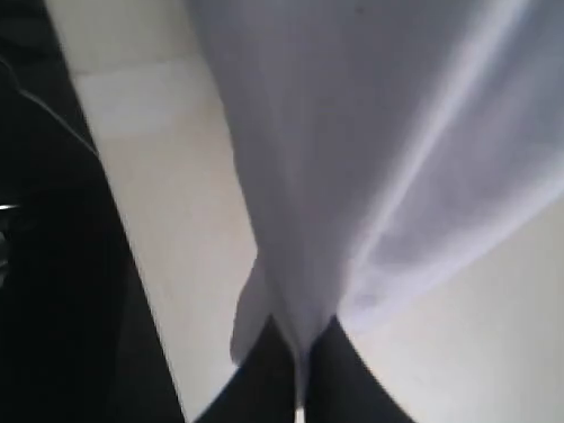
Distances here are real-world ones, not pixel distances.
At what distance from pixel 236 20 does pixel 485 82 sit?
89 mm

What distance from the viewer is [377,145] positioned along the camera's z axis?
19.0cm

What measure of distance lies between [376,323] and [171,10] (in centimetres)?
15.0

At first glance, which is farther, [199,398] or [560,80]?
[199,398]

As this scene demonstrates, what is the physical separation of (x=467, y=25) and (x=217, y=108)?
8.6 centimetres

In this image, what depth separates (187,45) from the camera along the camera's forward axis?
0.18m

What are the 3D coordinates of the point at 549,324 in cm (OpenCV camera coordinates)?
(12.0, 5.1, 24.8)

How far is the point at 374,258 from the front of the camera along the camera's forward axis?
0.699 ft

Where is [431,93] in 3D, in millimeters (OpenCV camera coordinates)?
(50, -39, 184)

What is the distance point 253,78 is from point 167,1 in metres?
0.04

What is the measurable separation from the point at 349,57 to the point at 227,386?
120 mm

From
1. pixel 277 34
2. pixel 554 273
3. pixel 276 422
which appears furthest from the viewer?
pixel 554 273

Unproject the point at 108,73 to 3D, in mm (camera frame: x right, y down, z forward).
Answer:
(-57, -46, 185)

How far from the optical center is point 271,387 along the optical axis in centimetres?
8.6

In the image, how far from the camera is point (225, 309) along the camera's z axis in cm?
23.6

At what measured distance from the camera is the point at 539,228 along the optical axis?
0.22 meters

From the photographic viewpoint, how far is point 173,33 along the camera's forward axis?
179 mm

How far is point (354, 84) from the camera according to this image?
179 mm

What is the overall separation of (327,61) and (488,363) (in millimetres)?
167

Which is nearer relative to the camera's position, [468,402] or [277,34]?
[277,34]

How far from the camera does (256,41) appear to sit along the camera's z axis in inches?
6.74

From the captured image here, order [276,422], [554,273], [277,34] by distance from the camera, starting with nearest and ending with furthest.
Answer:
[276,422]
[277,34]
[554,273]

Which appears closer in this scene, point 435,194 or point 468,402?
point 435,194
